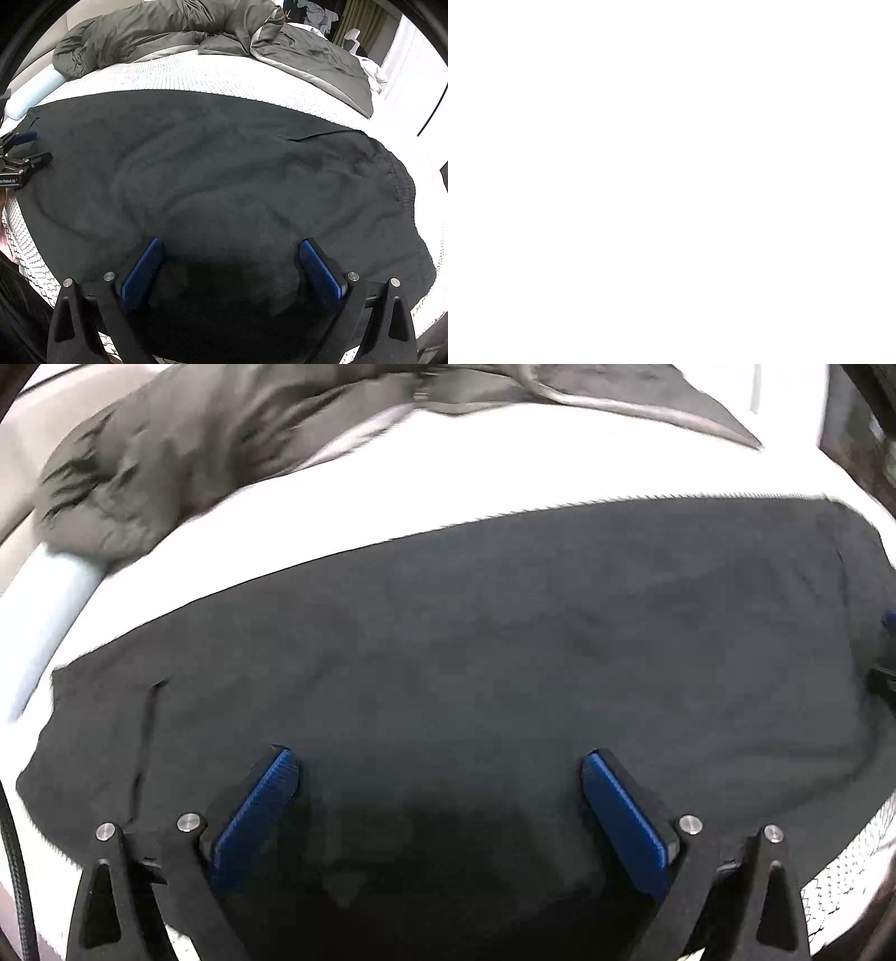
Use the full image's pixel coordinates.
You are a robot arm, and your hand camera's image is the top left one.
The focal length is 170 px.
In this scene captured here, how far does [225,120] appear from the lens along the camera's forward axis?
19.3cm

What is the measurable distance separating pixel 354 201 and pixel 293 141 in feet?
0.315

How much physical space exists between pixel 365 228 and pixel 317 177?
0.072 meters

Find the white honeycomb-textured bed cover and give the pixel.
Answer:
(213,78)

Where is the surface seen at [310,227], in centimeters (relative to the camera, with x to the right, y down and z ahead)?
(6.4, 2.8, 12.7)

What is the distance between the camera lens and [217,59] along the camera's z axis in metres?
0.463

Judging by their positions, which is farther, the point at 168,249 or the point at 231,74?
the point at 231,74

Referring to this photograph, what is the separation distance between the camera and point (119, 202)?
0.123m

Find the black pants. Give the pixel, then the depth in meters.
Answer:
[224, 174], 0.147 meters

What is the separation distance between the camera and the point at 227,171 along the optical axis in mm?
149

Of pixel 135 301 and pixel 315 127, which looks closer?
pixel 135 301

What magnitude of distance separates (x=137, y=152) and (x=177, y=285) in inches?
5.14

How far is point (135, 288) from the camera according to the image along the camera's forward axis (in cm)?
6.8

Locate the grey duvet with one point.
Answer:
[174,31]

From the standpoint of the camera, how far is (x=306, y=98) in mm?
343

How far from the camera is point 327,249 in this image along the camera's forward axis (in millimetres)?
117

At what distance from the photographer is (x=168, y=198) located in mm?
129

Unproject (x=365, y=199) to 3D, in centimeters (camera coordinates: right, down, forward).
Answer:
(14.5, 0.7, 14.5)

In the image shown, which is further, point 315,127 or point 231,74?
point 231,74

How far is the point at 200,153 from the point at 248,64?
1.635 feet
